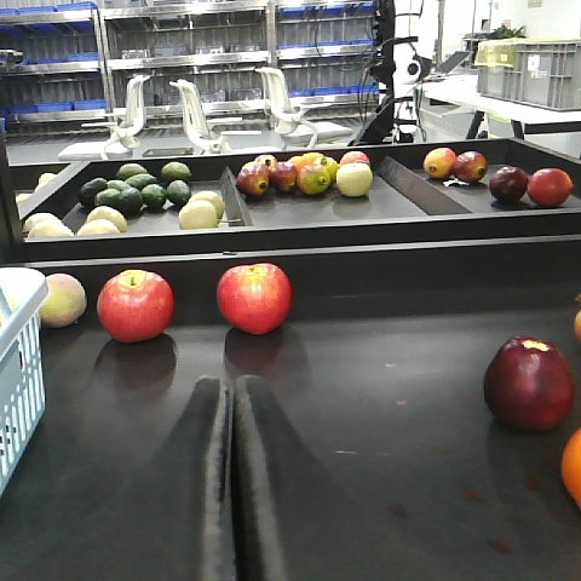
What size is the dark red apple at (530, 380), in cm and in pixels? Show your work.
Actual size ≈ 8.3 cm
Edge pixels: (522, 429), (537, 339)
Size in the image = √((537 − 522)² + (429 − 339)²) = 91 px
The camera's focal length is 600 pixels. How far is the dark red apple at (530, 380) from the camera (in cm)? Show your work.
Depth = focal length × actual size ÷ size in the image = 600 × 8.3 ÷ 91 = 54.7 cm
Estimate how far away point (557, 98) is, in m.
1.98
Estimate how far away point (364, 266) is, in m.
0.87
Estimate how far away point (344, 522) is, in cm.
7.0
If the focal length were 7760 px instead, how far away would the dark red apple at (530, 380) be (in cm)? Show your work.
Depth = focal length × actual size ÷ size in the image = 7760 × 8.3 ÷ 91 = 707.8 cm
